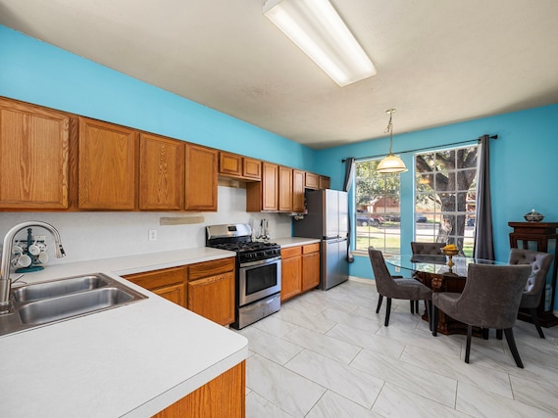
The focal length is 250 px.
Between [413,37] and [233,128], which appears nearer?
[413,37]

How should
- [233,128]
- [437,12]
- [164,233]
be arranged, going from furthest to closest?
[233,128], [164,233], [437,12]

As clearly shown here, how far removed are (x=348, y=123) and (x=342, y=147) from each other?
123 centimetres

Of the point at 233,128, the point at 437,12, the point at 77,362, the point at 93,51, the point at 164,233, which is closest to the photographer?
the point at 77,362

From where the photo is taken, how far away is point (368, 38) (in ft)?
6.62

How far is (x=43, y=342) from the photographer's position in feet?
2.87

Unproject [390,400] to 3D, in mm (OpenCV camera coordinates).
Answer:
(801, 1380, 1811)

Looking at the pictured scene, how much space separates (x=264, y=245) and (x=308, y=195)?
154 centimetres

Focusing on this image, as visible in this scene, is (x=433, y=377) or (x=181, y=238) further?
(x=181, y=238)

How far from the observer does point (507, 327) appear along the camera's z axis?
218 cm

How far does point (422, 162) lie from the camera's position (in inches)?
169

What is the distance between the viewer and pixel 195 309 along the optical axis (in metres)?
2.49

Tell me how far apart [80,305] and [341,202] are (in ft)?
13.4

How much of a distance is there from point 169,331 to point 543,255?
12.2ft

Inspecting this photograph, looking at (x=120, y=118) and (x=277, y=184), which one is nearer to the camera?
(x=120, y=118)

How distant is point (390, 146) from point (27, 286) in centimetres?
458

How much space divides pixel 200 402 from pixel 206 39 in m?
2.39

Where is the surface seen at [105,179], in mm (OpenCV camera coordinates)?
(-1513, -257, 2167)

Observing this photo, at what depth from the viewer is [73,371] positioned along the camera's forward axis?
71cm

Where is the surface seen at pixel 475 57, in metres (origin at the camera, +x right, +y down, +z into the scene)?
(1.75, -1.36, 2.26)

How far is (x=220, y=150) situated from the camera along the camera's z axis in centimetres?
316

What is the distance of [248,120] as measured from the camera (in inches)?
151

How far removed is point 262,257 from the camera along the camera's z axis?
3.17m
